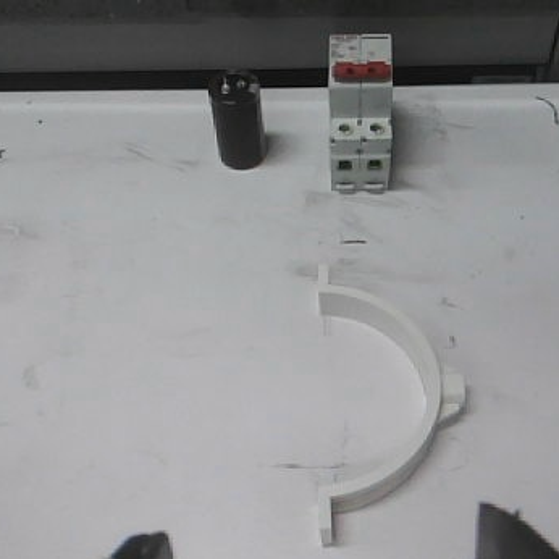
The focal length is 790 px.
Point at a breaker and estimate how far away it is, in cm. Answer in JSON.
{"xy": [359, 57], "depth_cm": 44.0}
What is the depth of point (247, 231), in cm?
47.1
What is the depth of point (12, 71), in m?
0.547
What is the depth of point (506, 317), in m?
0.431
